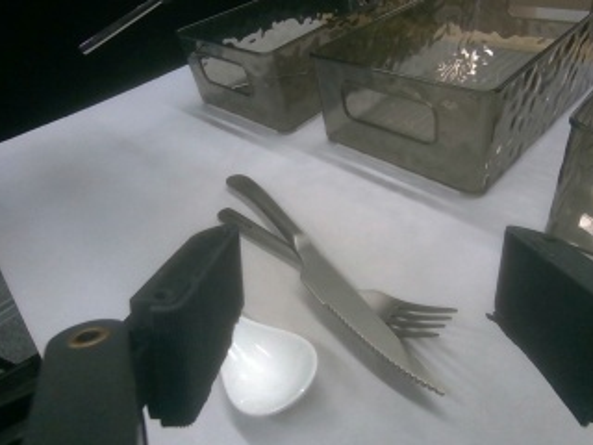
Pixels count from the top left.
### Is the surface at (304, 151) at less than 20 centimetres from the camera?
no

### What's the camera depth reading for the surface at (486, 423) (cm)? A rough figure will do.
16 centimetres

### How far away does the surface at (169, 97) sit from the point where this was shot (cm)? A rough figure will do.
49 centimetres

